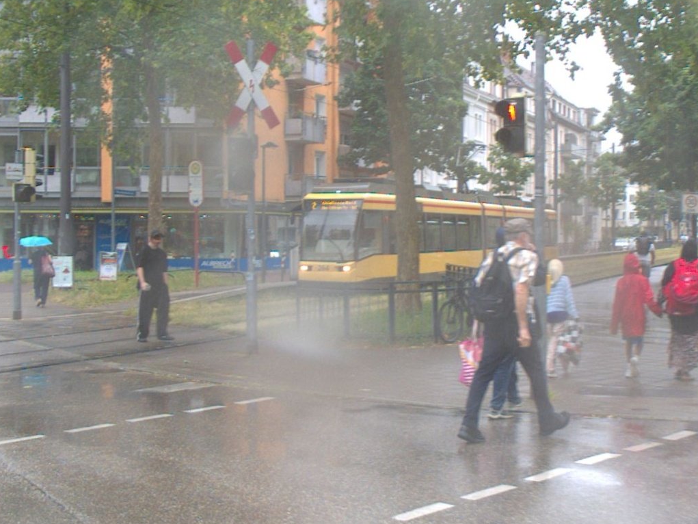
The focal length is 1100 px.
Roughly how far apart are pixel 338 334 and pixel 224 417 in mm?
7734

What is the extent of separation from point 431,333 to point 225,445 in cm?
932

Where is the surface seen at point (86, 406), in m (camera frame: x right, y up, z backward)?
(-2.65, -1.39, -11.27)

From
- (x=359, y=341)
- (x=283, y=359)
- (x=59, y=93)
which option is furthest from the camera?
(x=59, y=93)

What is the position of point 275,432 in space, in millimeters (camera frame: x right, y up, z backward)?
(-640, -1418, -9698)

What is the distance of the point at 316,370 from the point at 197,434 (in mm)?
4876

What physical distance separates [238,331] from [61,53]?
1401cm

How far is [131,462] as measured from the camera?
8224 mm

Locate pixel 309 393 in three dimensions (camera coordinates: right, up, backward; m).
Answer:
(-0.43, -1.36, -12.04)

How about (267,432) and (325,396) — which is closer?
(267,432)

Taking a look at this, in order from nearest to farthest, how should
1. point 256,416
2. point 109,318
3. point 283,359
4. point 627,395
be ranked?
point 256,416, point 627,395, point 283,359, point 109,318

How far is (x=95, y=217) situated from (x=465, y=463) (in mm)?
39572

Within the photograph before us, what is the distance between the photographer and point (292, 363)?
15.2 m

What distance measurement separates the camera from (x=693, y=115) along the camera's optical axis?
1101cm

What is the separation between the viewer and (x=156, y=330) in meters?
18.9

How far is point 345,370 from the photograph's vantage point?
47.2 ft

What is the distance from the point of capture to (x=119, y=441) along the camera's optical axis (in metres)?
9.02

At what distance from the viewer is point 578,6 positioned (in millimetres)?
20004

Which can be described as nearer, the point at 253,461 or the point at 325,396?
the point at 253,461

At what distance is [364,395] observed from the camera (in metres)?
11.6

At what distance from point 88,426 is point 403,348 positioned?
788 centimetres

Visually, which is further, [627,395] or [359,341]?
[359,341]

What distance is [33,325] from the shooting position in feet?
77.8
